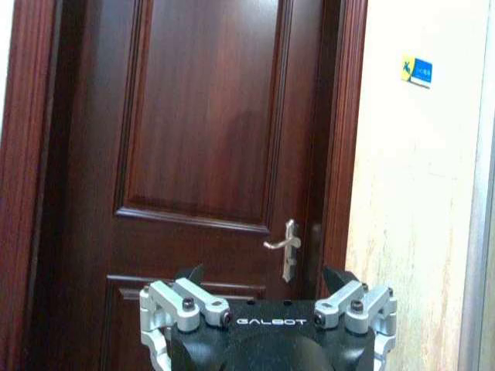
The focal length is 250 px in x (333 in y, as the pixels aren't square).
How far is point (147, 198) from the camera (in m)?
0.70
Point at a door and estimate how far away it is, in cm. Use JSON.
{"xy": [208, 132], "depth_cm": 74.8}
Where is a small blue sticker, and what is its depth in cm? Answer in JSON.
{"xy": [416, 71], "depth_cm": 81.5}
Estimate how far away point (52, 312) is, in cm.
63.8
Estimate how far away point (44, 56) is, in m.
0.55
